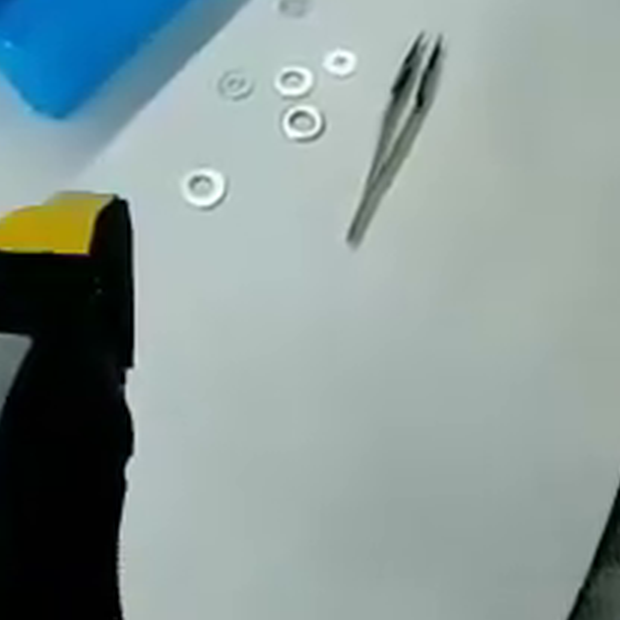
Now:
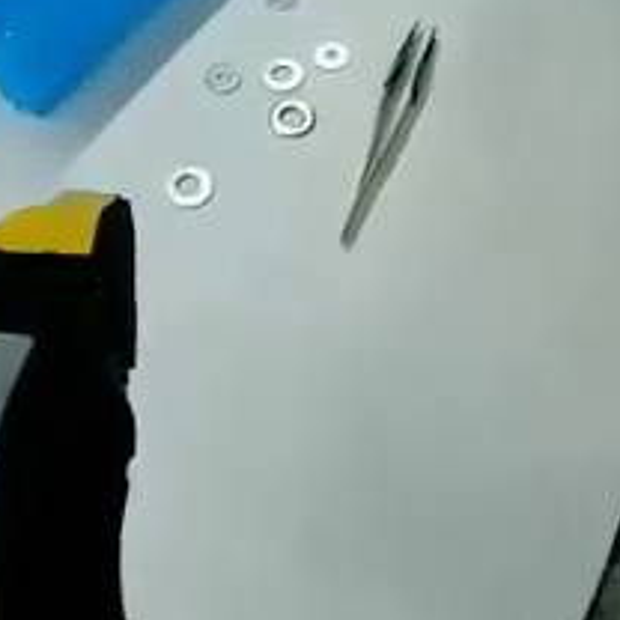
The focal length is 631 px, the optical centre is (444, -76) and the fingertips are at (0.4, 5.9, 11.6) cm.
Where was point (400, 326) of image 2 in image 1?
[403, 324]
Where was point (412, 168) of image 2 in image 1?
[417, 172]
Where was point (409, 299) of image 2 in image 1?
[412, 298]
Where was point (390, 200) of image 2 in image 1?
[395, 203]
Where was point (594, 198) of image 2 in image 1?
[592, 203]
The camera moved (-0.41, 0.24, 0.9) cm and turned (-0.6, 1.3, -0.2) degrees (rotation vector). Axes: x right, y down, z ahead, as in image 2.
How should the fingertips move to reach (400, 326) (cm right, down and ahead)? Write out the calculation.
Match in image 1: (403, 324)
Lens distortion: too large to triangulate
Depth ~ 19.3 cm
Right of the camera ~ -1.6 cm
Down from the camera ~ 14.4 cm
Offset = (right, down, depth) - fingertips = (-1.6, 14.4, 19.3) - (0.4, 5.9, 11.6) = (-2.0, 8.5, 7.7) cm
Between the fingers? no
